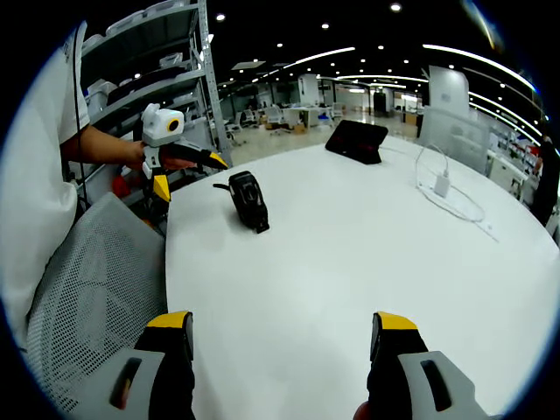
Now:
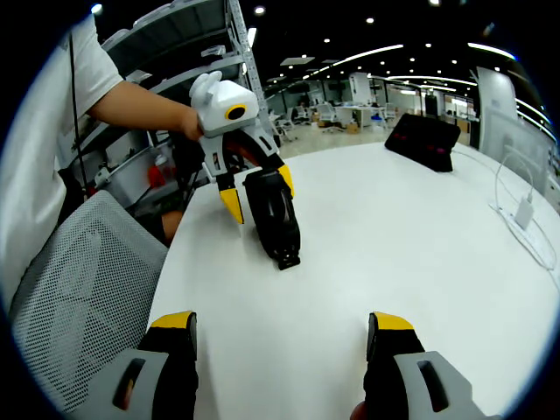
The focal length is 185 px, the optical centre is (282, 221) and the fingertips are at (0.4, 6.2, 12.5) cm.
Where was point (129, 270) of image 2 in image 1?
[135, 258]
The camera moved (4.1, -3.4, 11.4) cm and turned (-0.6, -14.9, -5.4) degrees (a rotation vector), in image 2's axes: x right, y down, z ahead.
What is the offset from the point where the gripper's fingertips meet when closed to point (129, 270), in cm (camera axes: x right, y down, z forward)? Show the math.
In image 1: (135, 258)
Lens distortion: too large to triangulate
Depth by eye ≈ 20.1 cm
Right of the camera ≈ -23.2 cm
Down from the camera ≈ 7.4 cm
Offset = (right, down, depth) - fingertips = (-23.2, 7.4, 20.1) - (0.4, 6.2, 12.5) = (-23.6, 1.2, 7.6) cm
Between the fingers? no
